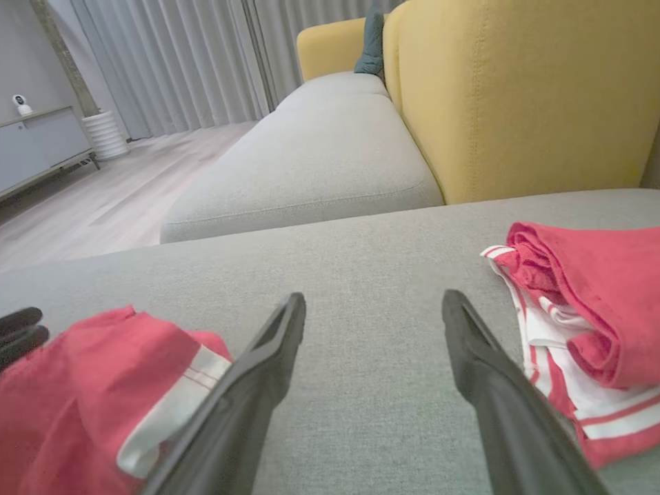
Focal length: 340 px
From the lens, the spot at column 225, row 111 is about 3766 millimeters away.
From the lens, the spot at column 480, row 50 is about 460 millimeters away.
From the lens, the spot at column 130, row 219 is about 1793 millimeters away.
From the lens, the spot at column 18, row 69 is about 2781 millimeters away.
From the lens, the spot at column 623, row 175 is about 498 millimeters away.
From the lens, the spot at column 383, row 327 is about 255 millimeters away.
